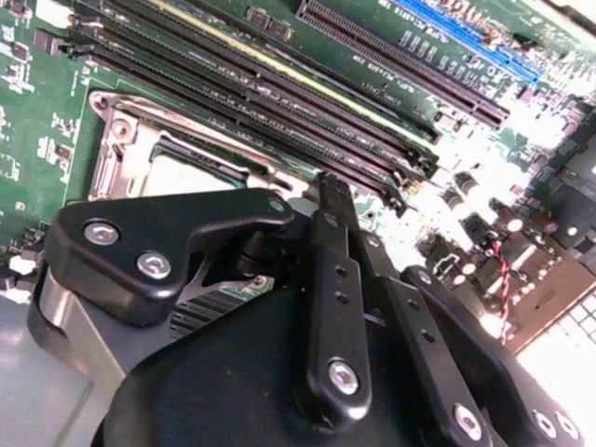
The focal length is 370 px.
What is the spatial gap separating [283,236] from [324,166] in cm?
5.9

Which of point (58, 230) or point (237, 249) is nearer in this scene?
point (58, 230)

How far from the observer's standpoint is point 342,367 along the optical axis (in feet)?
0.217

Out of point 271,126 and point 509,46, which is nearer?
point 509,46

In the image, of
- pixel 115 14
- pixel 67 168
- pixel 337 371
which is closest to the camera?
pixel 337 371

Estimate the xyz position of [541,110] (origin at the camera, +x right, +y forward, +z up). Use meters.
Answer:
(0.100, 0.150, 0.046)

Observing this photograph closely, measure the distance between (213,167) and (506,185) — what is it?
132 mm

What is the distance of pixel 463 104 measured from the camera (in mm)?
139

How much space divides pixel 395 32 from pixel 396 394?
0.124 meters

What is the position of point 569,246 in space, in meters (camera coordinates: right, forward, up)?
(0.122, 0.164, -0.011)

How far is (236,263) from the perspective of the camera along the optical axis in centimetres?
10.9

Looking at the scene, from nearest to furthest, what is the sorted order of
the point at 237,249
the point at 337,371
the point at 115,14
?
the point at 337,371 < the point at 237,249 < the point at 115,14

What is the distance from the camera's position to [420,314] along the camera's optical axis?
91 millimetres

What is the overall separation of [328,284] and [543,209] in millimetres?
142

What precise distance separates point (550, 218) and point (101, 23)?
0.663ft

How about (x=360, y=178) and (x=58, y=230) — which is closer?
(x=58, y=230)

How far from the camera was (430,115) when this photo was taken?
15.2 cm

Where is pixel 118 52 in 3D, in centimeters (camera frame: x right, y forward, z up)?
(-6.8, 13.9, 6.4)

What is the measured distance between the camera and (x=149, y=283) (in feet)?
0.223

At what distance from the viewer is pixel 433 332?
8.6cm

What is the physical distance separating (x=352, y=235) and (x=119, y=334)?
0.253ft

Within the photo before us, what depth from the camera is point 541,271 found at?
0.562ft

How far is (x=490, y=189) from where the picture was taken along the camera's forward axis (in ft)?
0.552
